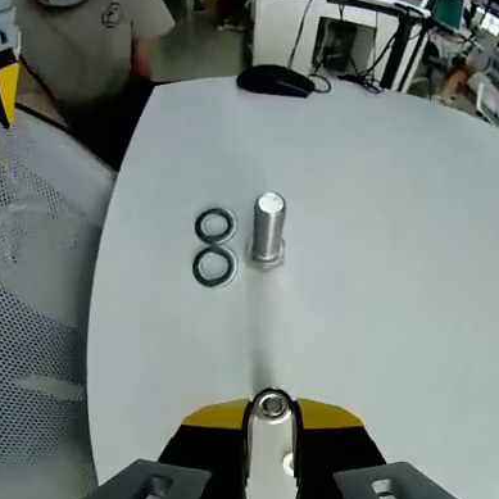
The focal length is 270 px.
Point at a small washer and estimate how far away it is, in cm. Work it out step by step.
Pixel: (218, 217)
Edge pixels: (195, 226), (235, 226)
Span in pixels = 235 − 195 = 40 px
True span ≈ 3.5 cm
Depth = focal length × true span / span in pixels = 270 × 3.5 / 40 = 23.6 cm
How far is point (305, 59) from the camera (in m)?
1.48
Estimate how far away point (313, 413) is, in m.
0.09
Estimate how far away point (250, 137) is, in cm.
28.0
